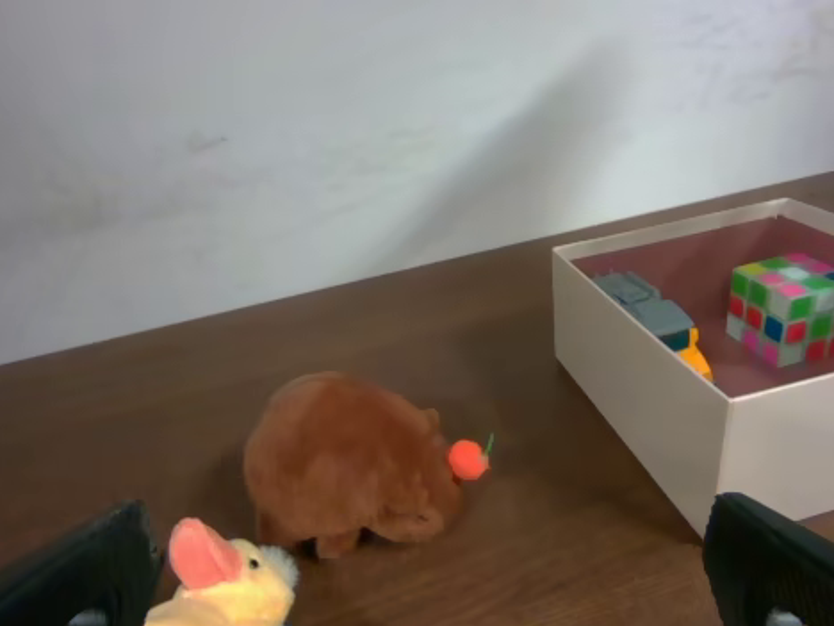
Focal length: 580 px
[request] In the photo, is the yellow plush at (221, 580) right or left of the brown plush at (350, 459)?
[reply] Left
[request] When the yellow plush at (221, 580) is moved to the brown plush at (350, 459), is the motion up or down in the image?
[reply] Up
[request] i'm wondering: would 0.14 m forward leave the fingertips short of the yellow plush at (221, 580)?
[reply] Nope
